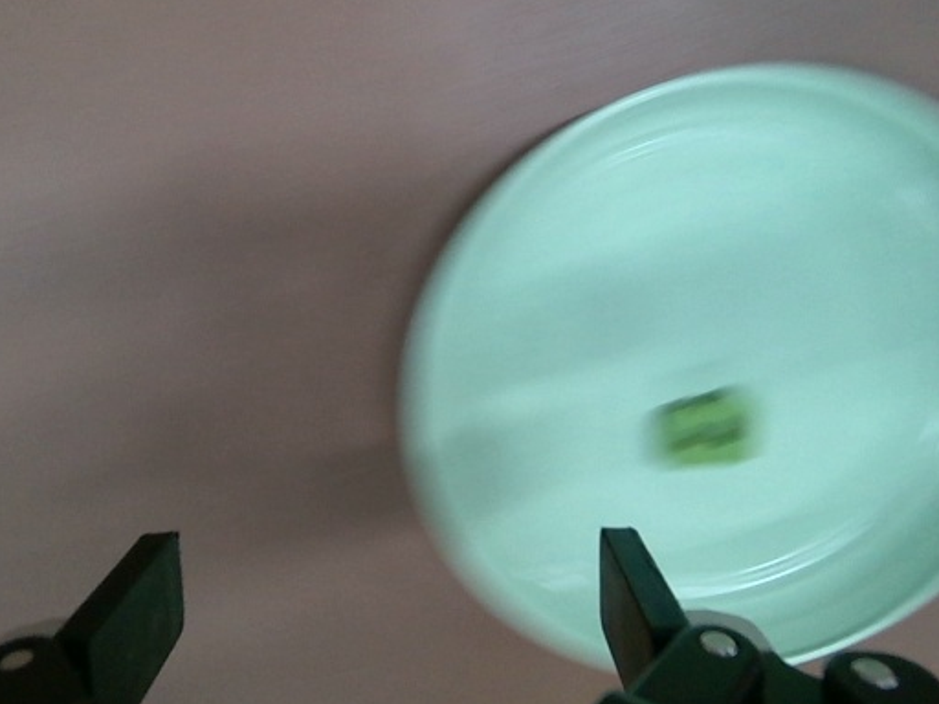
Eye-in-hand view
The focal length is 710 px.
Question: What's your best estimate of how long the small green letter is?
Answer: Somewhere around 0.034 metres.

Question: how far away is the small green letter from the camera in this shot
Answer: 0.239 metres or so.

